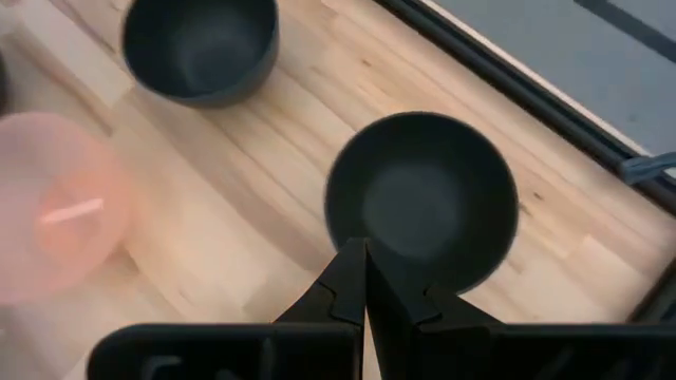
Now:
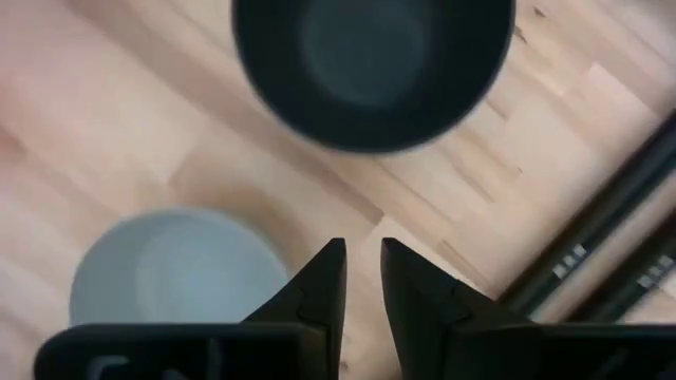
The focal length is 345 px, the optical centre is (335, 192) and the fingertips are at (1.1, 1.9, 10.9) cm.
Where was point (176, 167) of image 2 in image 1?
[251, 295]
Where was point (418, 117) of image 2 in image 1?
[455, 272]
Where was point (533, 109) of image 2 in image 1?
[543, 267]
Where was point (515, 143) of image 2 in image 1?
[531, 294]
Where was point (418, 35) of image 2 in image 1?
[451, 209]
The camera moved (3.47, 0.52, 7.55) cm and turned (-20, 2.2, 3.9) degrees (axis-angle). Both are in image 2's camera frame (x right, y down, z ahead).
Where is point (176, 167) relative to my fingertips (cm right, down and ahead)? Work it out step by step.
In image 1: (251, 295)
Lens distortion: small
Without the rotation = (251, 295) rotated by (20, -2.2, -3.9) degrees = (244, 178)
Shift in x = 244 - 176 = 68 px
Pixels from centre = 244 - 335 = -91 px
Depth = (focal length * move right - pixels from centre * move ahead) / shift = (345 * 3.47 - (-91) * 7.55) / 68 = (1197.15 - (-687.05)) / 68 = 1884.2 / 68 = 27.7 cm
Right of the camera = (x - centre x) * depth / focal length = (176 - 335) * 27.7 / 345 = -12.8 cm
Down from the camera = (y - centre y) * depth / focal length = (167 - 192) * 27.7 / 345 = -2.0 cm
From the fingertips = (right, down, depth) - fingertips = (-12.8, -2.0, 27.7) - (1.1, 1.9, 10.9) = (-13.9, -3.9, 16.8) cm
Between the fingers? no
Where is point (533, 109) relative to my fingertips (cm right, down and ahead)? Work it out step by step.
In image 1: (543, 267)
Lens distortion: small, but there's too little parallax to triangulate reliably
Depth ≈ 26.2 cm
Right of the camera ≈ 15.2 cm
Down from the camera ≈ -6.4 cm
From the fingertips = (right, down, depth) - fingertips = (15.2, -6.4, 26.2) - (1.1, 1.9, 10.9) = (14.1, -8.3, 15.3) cm
Between the fingers? no
